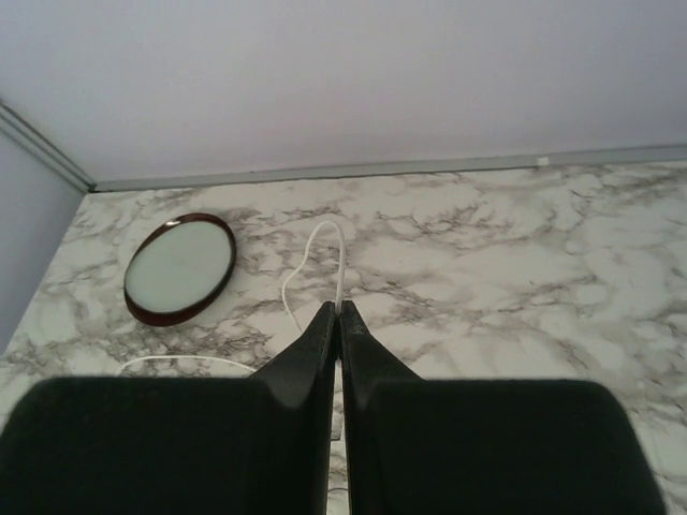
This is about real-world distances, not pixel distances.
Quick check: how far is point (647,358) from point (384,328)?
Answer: Around 29.8 cm, point to point.
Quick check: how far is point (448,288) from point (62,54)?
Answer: Around 65.7 cm, point to point.
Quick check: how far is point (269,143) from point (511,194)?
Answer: Around 40.2 cm, point to point.
